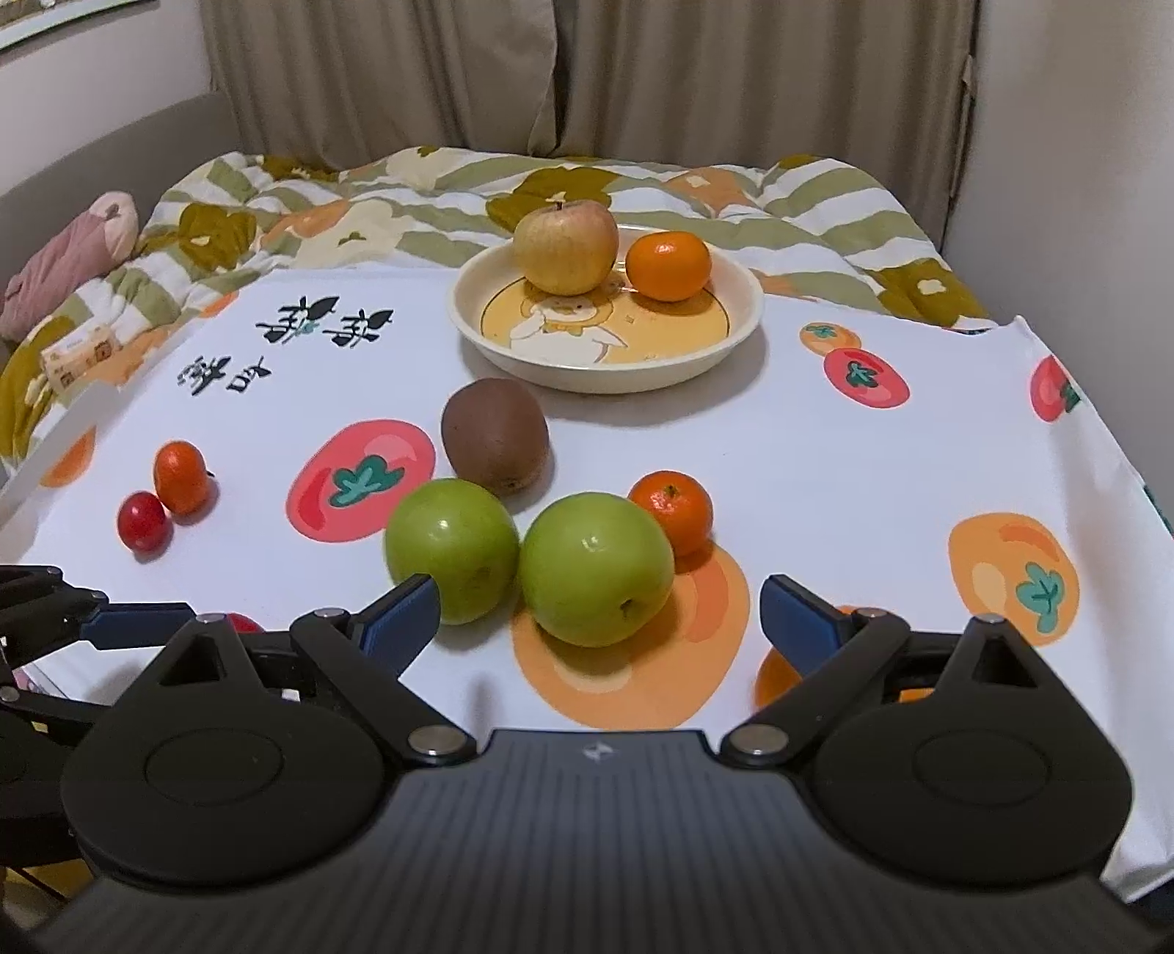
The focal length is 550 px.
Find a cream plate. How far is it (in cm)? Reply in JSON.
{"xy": [602, 375], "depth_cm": 26.8}
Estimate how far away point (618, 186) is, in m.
0.917
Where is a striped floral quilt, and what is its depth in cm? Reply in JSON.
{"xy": [367, 206], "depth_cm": 98.7}
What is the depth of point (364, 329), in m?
0.364
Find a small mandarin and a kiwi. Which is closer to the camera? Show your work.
Small mandarin: pixel (672, 511), depth ≈ 21.0 cm
Kiwi: pixel (496, 437), depth ≈ 23.6 cm
Compare the depths: 21.0 < 23.6
Closer to the camera: small mandarin
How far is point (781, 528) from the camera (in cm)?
23.7
